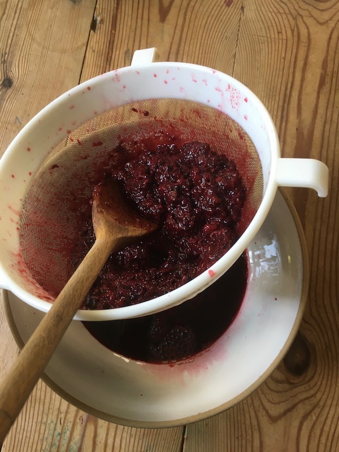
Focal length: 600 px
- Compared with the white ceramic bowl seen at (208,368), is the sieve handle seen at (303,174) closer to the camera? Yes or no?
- Yes.
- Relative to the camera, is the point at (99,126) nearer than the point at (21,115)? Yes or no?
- Yes.
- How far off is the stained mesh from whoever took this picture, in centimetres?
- I'd estimate 47.5cm.
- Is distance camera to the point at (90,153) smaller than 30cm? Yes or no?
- No.
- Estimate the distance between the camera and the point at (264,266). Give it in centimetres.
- It's 45.9cm away.
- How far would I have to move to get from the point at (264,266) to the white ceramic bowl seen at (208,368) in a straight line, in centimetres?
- Looks like 8.8cm.
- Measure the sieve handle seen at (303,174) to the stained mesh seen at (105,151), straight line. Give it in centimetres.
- Best guess: 17.5cm.
